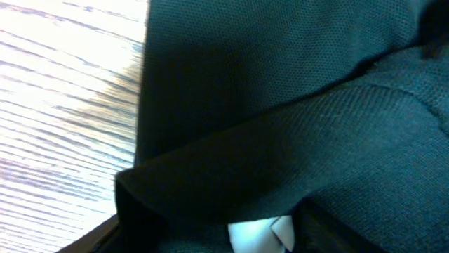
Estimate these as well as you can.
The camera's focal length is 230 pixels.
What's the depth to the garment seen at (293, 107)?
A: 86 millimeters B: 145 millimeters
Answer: A
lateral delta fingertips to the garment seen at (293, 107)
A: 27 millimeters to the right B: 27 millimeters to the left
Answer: A
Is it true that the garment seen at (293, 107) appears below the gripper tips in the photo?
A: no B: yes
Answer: A
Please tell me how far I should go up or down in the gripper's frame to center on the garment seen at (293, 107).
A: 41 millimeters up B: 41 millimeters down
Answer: A
